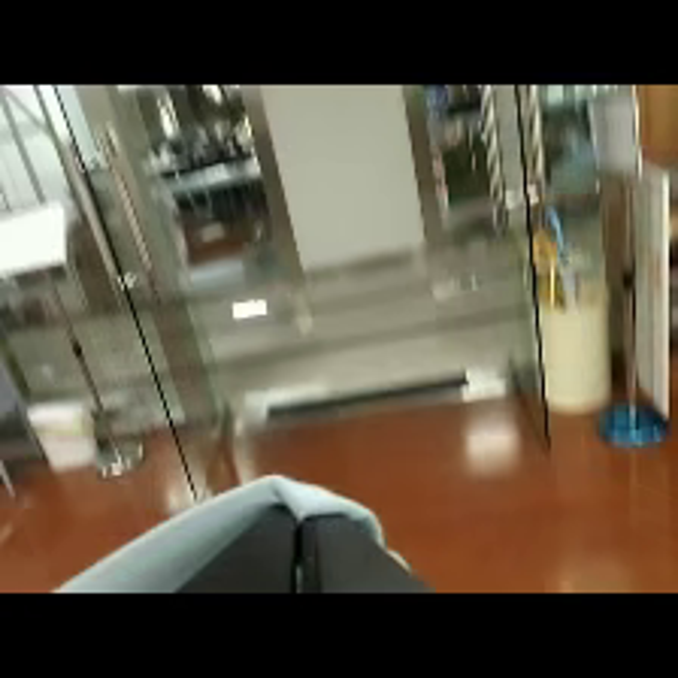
What is the distance between the camera and the point at (264, 558), in centimeters?
15.3 cm
